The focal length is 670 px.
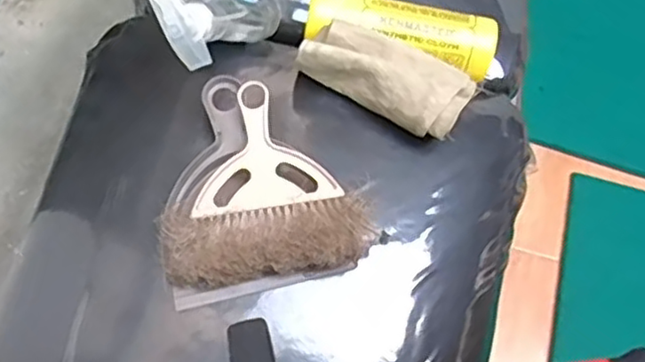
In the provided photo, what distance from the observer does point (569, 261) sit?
133.4 cm

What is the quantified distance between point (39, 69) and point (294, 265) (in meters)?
0.993

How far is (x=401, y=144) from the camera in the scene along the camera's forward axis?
2.090ft

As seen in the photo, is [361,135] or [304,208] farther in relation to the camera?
[361,135]

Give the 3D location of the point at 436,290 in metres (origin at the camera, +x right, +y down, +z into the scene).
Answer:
(0.103, 0.099, 0.605)

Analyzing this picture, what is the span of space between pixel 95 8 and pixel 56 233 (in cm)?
89.8

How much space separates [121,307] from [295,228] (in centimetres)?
20.4

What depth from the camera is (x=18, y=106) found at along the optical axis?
1.291 meters

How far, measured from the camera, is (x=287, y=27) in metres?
0.757

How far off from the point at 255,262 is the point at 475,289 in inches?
8.79

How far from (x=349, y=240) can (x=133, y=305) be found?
242 millimetres

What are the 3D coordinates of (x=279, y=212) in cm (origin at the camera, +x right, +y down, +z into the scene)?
(-3.6, 2.7, 56.2)

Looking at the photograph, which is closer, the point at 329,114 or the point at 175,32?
the point at 175,32

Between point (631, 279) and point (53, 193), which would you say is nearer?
point (53, 193)

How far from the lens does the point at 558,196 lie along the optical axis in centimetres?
135.9

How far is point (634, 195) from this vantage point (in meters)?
1.363

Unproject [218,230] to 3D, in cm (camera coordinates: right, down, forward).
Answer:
(-8.8, 4.2, 56.0)

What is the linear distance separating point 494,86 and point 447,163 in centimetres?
16.2

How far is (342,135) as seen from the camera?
2.157ft

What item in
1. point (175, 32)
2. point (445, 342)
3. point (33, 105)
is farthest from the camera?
point (33, 105)

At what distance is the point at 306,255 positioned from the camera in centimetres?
54.1

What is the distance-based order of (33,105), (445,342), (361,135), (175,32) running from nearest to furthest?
(175,32)
(445,342)
(361,135)
(33,105)

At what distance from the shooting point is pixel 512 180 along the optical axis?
0.671m
